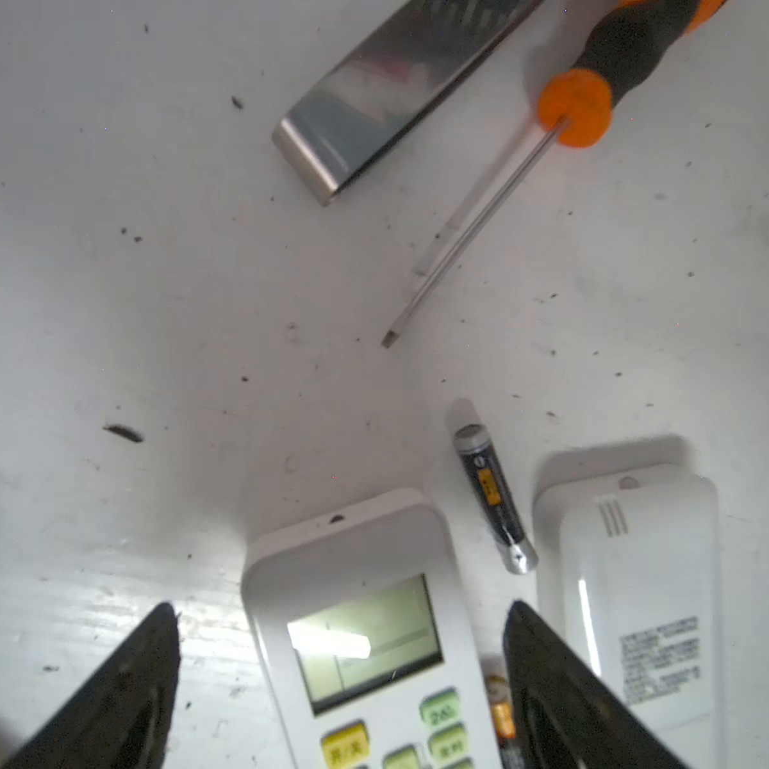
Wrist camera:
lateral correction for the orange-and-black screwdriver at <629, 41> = Right.
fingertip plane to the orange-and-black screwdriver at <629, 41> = 0.07 metres.
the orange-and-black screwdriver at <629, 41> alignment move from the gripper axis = Right by 0.07 metres, then up by 0.11 metres.
